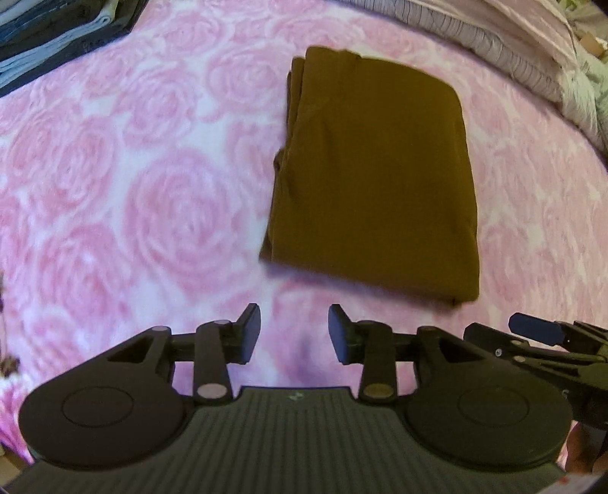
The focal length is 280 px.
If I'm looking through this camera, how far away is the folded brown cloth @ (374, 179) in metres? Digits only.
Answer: 0.255
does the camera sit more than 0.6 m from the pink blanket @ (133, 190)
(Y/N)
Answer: N
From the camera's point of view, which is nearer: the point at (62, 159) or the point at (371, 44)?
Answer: point at (62, 159)
